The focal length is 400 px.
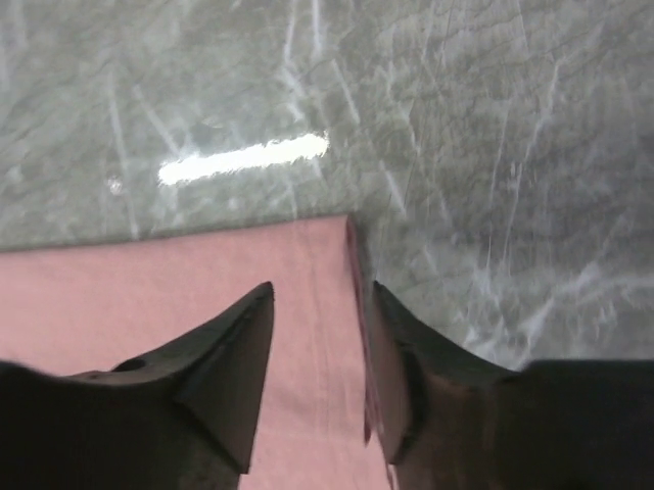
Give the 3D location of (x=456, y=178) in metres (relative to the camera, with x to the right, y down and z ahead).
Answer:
(0.048, -0.026, 0.160)

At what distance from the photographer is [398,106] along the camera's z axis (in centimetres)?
15.8

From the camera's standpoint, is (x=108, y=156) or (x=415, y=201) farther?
(x=108, y=156)

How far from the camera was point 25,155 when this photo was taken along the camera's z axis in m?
0.222

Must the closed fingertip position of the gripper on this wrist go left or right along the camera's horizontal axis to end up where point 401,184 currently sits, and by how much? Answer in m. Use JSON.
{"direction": "right", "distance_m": 0.033}

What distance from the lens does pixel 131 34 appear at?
7.14 inches

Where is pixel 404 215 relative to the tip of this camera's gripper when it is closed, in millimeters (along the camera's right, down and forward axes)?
(35, -30, 22)

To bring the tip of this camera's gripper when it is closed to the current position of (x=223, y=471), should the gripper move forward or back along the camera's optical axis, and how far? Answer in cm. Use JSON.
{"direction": "back", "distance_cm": 6.2}

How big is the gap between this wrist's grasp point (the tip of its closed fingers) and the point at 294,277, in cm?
4.9

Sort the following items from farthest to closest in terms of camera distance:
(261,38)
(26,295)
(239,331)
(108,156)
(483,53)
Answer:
(26,295), (108,156), (261,38), (483,53), (239,331)

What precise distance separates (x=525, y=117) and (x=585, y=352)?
101 mm

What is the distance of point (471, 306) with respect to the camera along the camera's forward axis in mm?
175

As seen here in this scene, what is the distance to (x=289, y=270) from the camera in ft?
0.639

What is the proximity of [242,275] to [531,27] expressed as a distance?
6.33 inches

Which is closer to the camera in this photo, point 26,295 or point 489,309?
point 489,309

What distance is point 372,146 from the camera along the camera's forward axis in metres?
0.166

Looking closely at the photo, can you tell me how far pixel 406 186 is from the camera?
0.167 meters

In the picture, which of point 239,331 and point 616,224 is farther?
point 616,224

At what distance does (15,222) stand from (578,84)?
0.300m

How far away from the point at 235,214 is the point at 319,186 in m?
0.046

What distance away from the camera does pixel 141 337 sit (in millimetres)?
239

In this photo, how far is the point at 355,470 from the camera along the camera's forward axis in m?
0.222

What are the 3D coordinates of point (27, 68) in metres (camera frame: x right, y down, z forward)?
(-0.158, -0.089, 0.204)

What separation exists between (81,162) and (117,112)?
0.039 meters

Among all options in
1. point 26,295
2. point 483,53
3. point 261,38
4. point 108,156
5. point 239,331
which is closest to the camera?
point 239,331

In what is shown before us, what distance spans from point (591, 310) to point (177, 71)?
0.205 metres

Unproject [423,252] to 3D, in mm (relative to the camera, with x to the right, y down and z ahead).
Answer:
(38, 4, 174)
